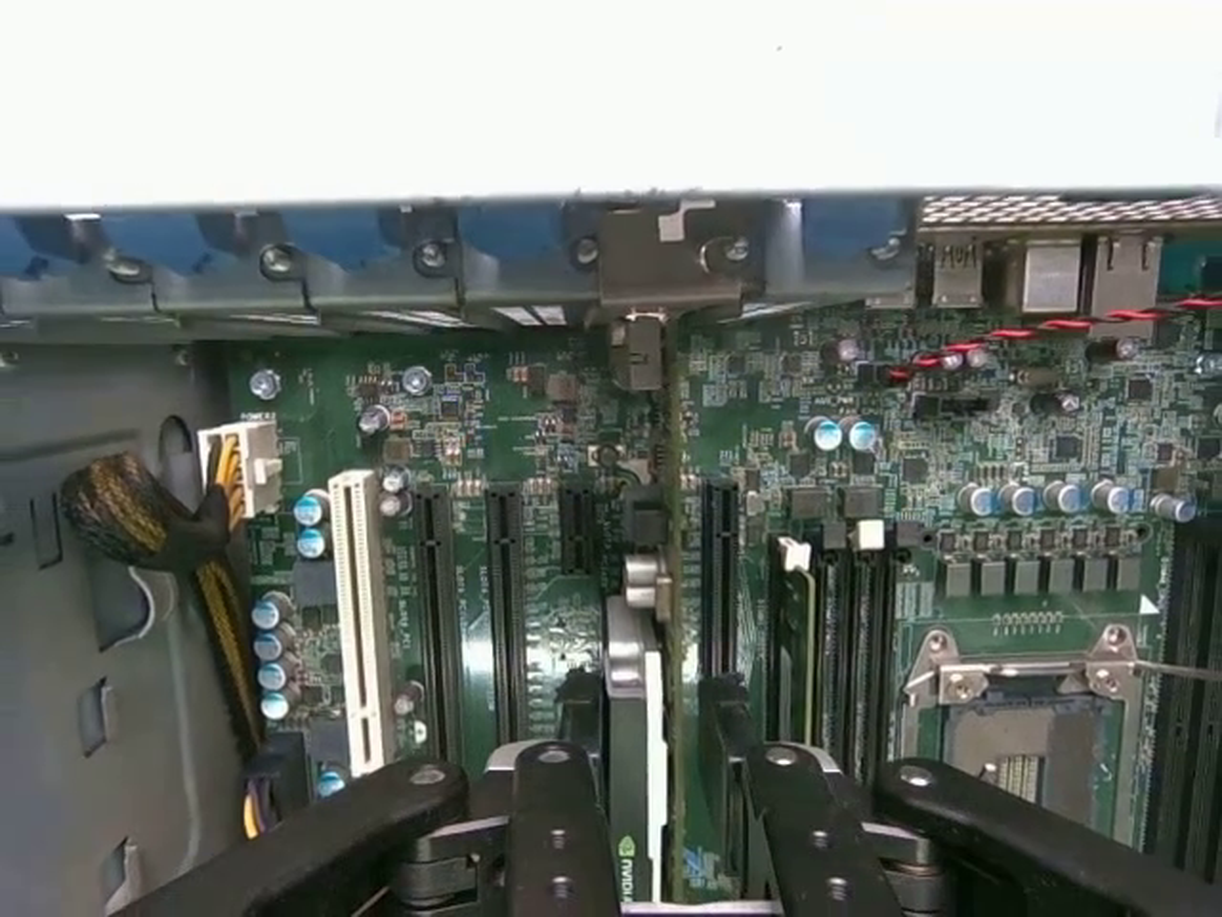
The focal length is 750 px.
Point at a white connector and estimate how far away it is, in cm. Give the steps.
Pixel: (256, 434)
Endpoints: (234, 423), (250, 519)
Apparent size = √((250 - 234)² + (519 - 423)²) = 97 px
Physical size ≈ 2.5 cm
Depth = focal length × physical size / apparent size = 750 × 2.5 / 97 = 19.3 cm
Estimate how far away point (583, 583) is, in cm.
21.9
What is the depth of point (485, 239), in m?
0.089
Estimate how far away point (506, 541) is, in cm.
21.4
